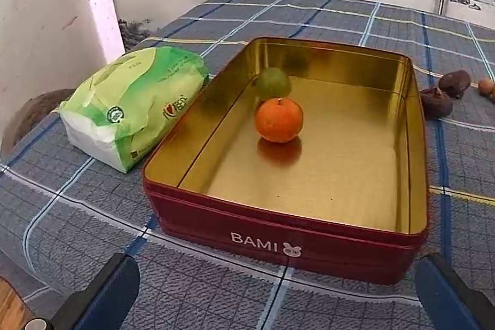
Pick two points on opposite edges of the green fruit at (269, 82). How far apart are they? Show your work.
Physical size ≈ 3.4 cm
Opposite edges: (255, 85), (289, 80)
Size in pixels = √((289 − 255)² + (85 − 80)²) = 34 px
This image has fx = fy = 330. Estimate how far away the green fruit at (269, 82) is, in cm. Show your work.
Distance from the camera = focal length × physical size / size in pixels = 330 × 3.4 / 34 = 33.0 cm
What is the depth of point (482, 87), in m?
0.355
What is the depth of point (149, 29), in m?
0.948
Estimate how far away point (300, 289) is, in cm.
18.9
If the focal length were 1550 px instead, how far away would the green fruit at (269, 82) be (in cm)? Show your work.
Distance from the camera = focal length × physical size / size in pixels = 1550 × 3.4 / 34 = 155.0 cm
